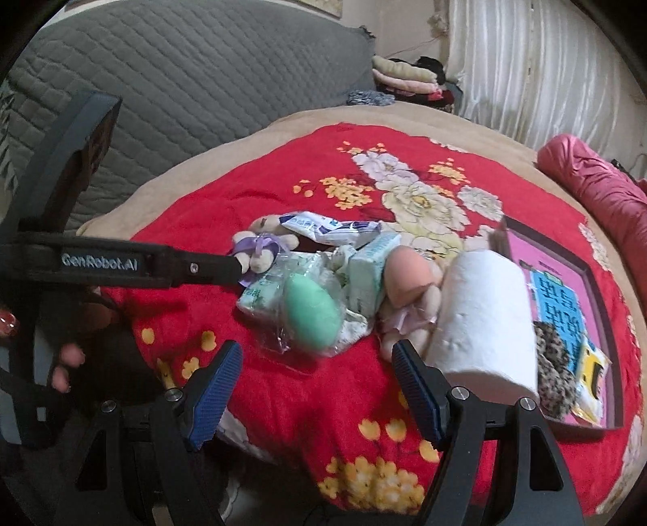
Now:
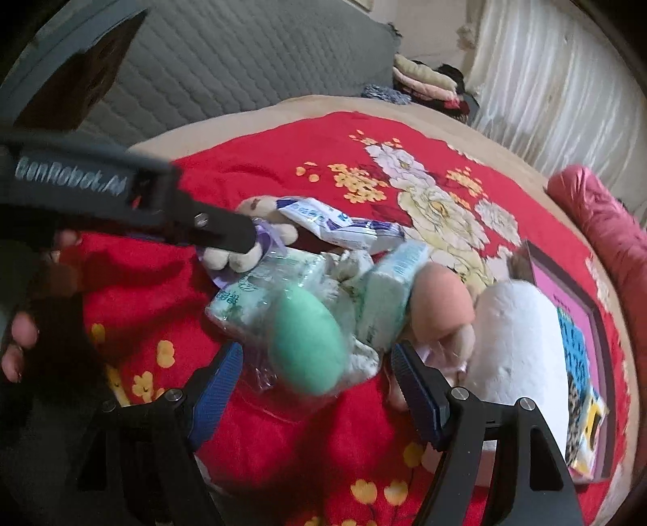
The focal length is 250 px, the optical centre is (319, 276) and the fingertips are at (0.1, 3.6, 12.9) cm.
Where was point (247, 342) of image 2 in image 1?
[268, 320]
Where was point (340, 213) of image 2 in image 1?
[331, 219]
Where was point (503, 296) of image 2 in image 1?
[463, 263]
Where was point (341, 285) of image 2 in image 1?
[335, 273]
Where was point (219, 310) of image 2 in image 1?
[247, 302]
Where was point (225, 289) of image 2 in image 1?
[249, 287]
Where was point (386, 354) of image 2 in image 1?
[373, 319]
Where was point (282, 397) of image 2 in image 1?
[297, 355]
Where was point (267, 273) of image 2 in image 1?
[279, 271]
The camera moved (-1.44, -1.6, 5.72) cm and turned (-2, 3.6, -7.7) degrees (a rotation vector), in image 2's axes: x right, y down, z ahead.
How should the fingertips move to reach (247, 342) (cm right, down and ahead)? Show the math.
Same point in image 1: (268, 320)
Lens distortion: small
Without the rotation = (268, 320) rotated by (2, -3.6, 7.7) degrees = (247, 303)
Shift in y = 303 - 342 = -39 px
Pixels from centre = 303 - 276 = 27 px
Depth = (focal length · move down - pixels from centre · move ahead) / shift = (250 · (-1.6) - 27 · 5.72) / (-39) = (-400 - 154.44) / (-39) = -554.44 / (-39) = 14.2 cm
Right of the camera ≈ -4.3 cm
Down from the camera ≈ 3.9 cm
Offset = (right, down, depth) - fingertips = (-4.3, 3.9, 14.2) - (0.1, 3.6, 12.9) = (-4.4, 0.3, 1.3) cm
Between the fingers? maybe
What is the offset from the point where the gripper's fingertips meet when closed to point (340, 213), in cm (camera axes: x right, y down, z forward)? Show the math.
Same point in image 1: (331, 219)
Lens distortion: too large to triangulate
Depth ≈ 22.4 cm
Right of the camera ≈ 2.0 cm
Down from the camera ≈ -5.9 cm
Offset = (right, down, depth) - fingertips = (2.0, -5.9, 22.4) - (0.1, 3.6, 12.9) = (1.9, -9.5, 9.5) cm
Between the fingers? no
